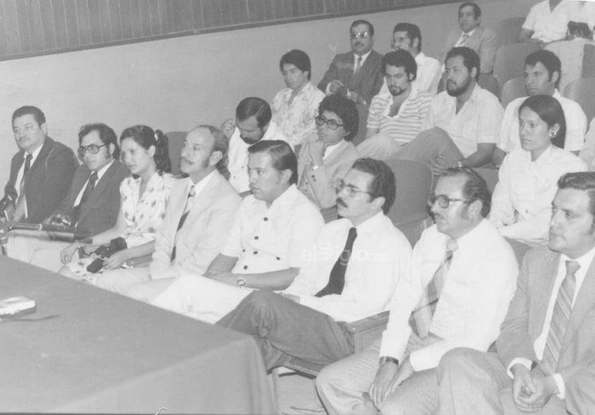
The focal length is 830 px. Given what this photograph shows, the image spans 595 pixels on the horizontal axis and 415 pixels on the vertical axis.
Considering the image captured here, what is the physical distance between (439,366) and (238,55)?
4.23 m

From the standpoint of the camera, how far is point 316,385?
9.50 feet

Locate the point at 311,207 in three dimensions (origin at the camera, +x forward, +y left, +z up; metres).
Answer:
(3.64, -0.06, 0.00)

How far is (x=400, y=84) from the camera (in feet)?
17.9

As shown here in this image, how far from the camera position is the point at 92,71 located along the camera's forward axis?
5.72 metres

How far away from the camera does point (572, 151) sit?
4.33 metres

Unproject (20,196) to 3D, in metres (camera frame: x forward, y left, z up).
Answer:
(5.15, 1.71, 0.07)

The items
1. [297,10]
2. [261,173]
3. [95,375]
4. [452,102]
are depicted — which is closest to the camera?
[95,375]

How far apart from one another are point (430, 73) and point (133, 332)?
14.5 ft

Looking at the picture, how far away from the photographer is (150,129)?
441 centimetres

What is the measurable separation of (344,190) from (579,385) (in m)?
1.22

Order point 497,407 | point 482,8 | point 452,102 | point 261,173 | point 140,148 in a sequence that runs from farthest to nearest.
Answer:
point 482,8 > point 452,102 > point 140,148 > point 261,173 > point 497,407

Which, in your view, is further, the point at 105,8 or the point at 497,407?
the point at 105,8

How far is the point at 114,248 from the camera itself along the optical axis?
4.29m

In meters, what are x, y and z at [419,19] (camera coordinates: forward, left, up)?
(7.66, -1.12, 1.73)

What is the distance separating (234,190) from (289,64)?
1970mm

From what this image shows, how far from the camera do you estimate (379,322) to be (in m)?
2.96

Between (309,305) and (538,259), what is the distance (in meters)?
0.89

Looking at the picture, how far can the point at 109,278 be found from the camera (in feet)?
12.9

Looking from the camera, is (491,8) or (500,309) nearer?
(500,309)

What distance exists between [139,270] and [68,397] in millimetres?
2130

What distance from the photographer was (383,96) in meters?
5.60
